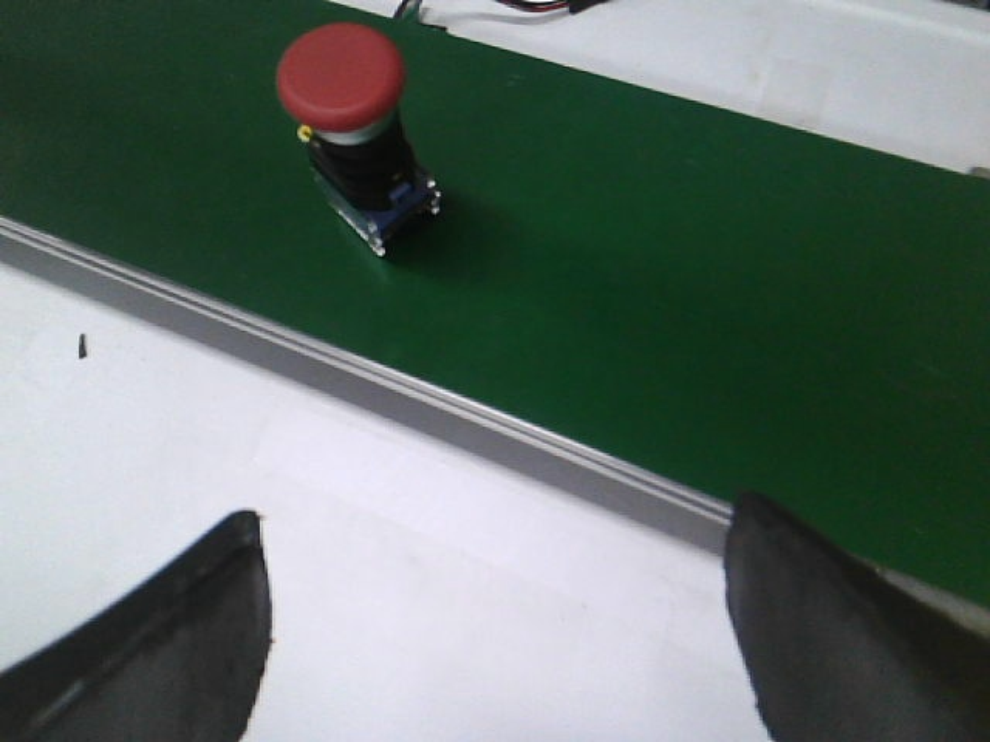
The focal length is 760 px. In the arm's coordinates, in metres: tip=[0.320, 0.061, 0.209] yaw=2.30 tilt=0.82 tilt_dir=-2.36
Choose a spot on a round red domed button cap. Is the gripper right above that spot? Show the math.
Round red domed button cap: pixel (342, 73)
Spot straight below the gripper: (535, 665)
Offset right in the image ≈ -0.046 m
Offset up in the image ≈ 0.143 m
Image right, in the arm's axes = (cos(yaw), sin(yaw)) = (cos(2.30), sin(2.30)) = (-0.666, 0.746)
Image up, in the arm's axes = (-sin(yaw), cos(yaw)) = (-0.746, -0.666)
Move = offset right × image right + offset up × image up = -0.046 × (-0.666, 0.746) + 0.143 × (-0.746, -0.666) = (-0.076, -0.130) m
Target = tip + move = (0.320, 0.061) + (-0.076, -0.130) = (0.244, -0.069) m
Length of the move = √((-0.076)² + (-0.130)²) = 0.151 m
Lined up (within 0.02 m)? 0.151 ≥ 0.02, so no
